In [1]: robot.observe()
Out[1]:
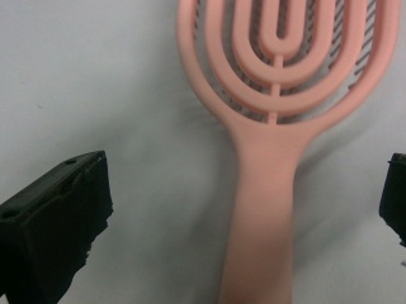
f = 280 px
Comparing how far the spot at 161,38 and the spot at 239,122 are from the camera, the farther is the spot at 161,38.
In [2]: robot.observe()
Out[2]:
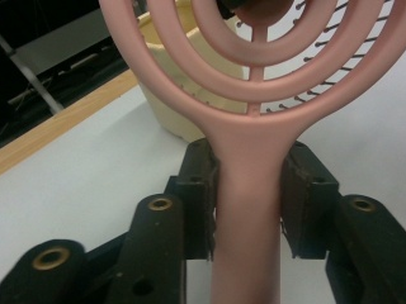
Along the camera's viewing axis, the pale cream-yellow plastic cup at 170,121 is 27.2cm out.
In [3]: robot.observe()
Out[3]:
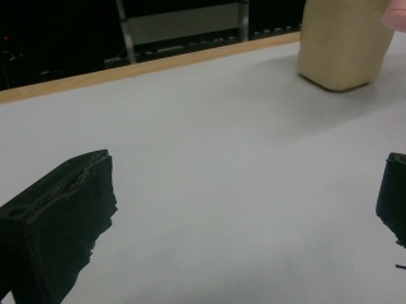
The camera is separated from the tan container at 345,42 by 28.0cm.
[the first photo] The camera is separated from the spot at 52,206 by 6.6cm.
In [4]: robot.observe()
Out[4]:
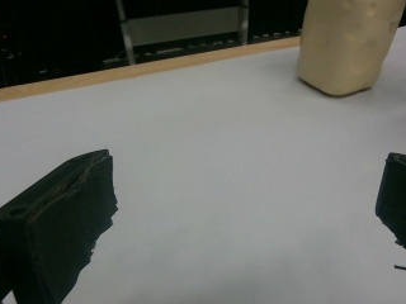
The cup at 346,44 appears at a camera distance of 28.0cm.
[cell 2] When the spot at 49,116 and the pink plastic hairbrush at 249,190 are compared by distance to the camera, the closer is the pink plastic hairbrush at 249,190.
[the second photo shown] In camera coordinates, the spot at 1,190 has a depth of 31.1cm.
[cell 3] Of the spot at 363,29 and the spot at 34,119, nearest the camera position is the spot at 363,29.
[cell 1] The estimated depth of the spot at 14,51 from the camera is 14.1cm.
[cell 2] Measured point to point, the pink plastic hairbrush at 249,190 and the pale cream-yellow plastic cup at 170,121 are 19.8cm apart.
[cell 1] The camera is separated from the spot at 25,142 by 13.6cm.
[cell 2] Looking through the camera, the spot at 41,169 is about 32.1cm away.
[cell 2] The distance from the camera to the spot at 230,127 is 7.4cm.
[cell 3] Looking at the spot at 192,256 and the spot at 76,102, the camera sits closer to the spot at 192,256.
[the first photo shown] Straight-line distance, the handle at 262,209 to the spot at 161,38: 9.3cm.
